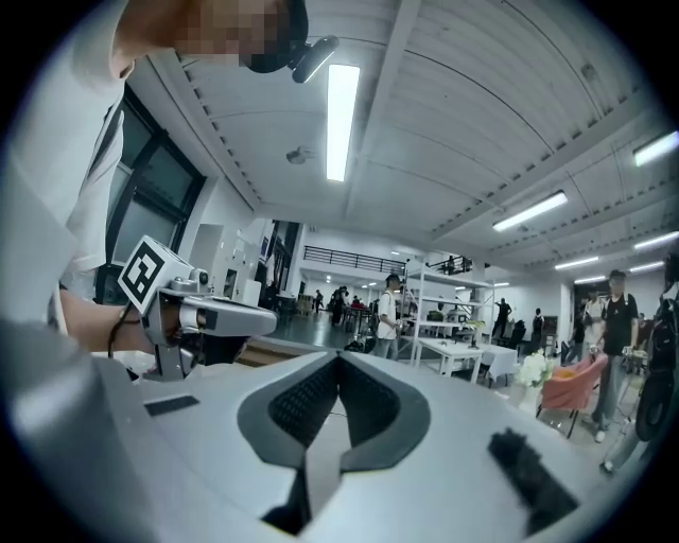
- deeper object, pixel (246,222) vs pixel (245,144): Pixel (246,222).
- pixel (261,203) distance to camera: 308 cm.
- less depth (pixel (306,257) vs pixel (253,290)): Pixel (253,290).
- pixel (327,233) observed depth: 476 cm.
